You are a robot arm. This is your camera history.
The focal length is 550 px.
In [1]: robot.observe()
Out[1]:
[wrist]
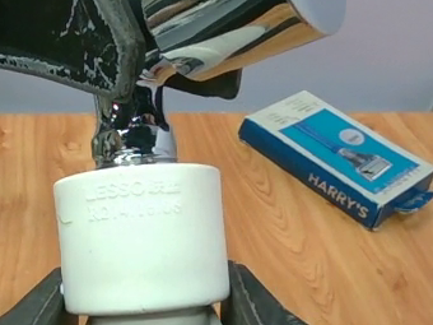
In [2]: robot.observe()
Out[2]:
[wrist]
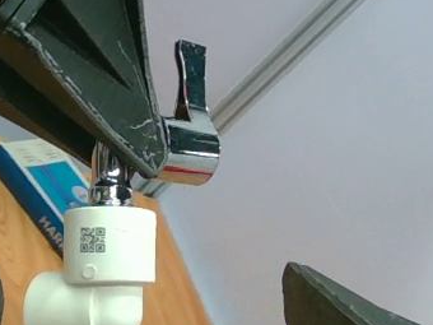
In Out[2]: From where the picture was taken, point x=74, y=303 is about 19.9 cm away.
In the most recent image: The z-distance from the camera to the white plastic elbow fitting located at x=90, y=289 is 20.1 cm.
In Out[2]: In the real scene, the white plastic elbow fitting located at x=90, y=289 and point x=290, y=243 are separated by 60.3 cm, point to point.
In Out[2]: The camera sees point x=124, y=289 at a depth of 20.4 cm.
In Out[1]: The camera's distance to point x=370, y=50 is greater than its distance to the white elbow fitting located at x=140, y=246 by 66.8 cm.
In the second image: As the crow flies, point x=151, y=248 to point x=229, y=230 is 64.4 cm.
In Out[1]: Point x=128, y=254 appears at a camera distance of 10.8 cm.
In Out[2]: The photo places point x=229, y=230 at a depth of 85.1 cm.
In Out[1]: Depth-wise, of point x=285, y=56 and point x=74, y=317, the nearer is point x=74, y=317.
